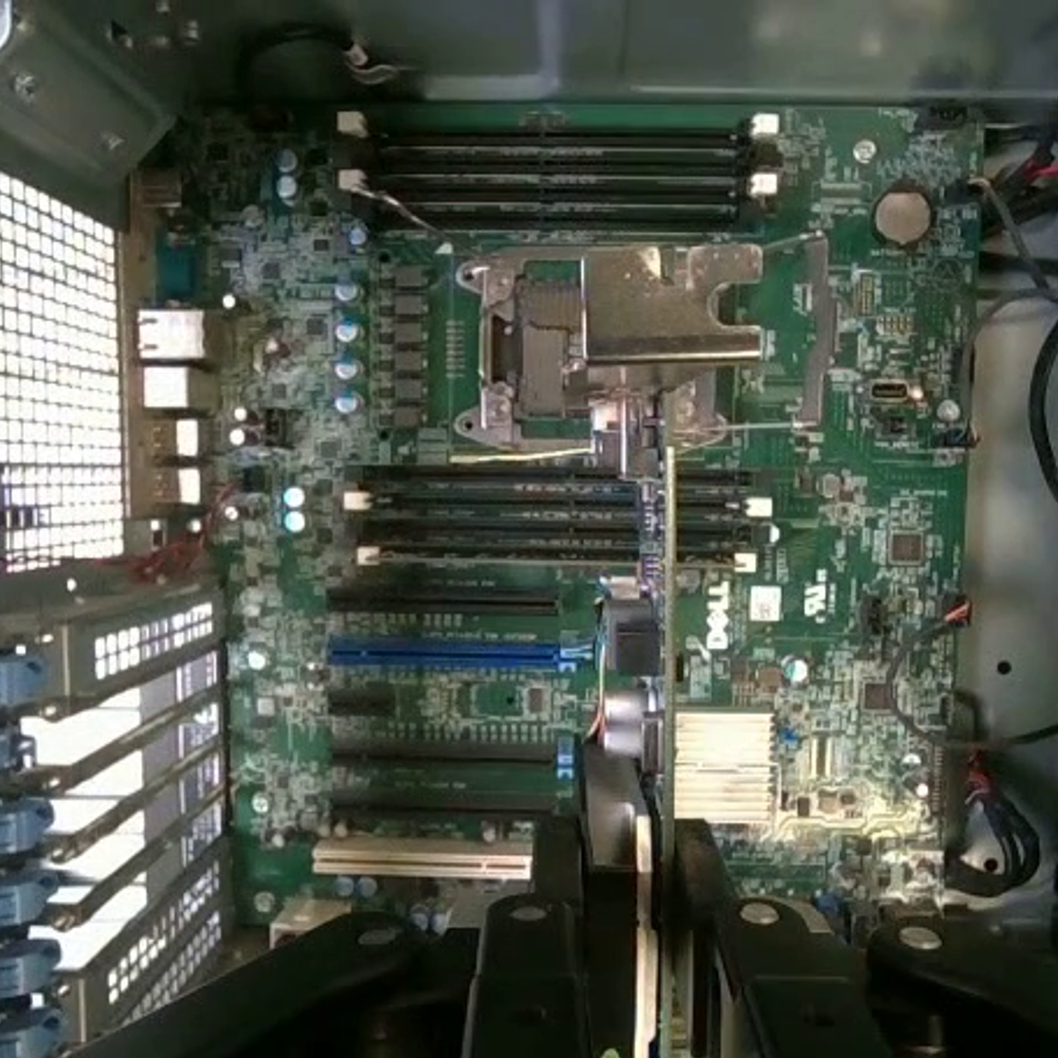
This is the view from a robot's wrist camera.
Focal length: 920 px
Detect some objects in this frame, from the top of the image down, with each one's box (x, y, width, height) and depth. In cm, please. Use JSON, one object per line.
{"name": "black cable", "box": [233, 21, 123, 77], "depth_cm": 29.1}
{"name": "green motherboard", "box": [160, 105, 821, 820], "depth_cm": 34.7}
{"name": "black RAM slot", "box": [374, 128, 372, 28], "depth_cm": 33.1}
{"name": "black RAM slot", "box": [381, 177, 358, 32], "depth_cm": 33.1}
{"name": "black RAM slot", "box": [328, 586, 232, 30], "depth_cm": 34.7}
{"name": "blue PCIe slot", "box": [328, 635, 263, 35], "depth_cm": 34.9}
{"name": "black RAM slot", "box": [330, 737, 226, 28], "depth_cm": 35.4}
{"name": "black RAM slot", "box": [330, 788, 223, 33], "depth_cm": 35.6}

